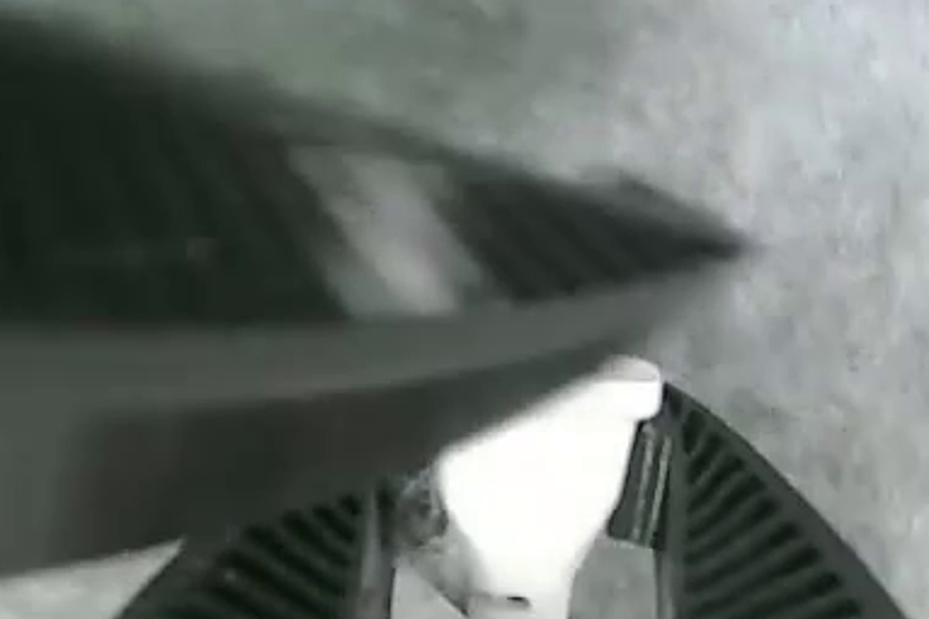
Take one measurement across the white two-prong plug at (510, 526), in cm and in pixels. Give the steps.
Physical size ≈ 1.7 cm
Edge pixels: (442, 502), (586, 553)
Apparent size = sqrt((586 - 442)^2 + (553 - 502)^2) = 153 px
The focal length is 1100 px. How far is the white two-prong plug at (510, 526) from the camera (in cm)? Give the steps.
Depth = focal length * physical size / apparent size = 1100 * 1.7 / 153 = 12.2 cm
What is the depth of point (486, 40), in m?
0.188
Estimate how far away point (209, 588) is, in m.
0.092
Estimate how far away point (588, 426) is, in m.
0.115
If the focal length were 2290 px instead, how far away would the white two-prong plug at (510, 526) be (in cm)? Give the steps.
Depth = focal length * physical size / apparent size = 2290 * 1.7 / 153 = 25.4 cm
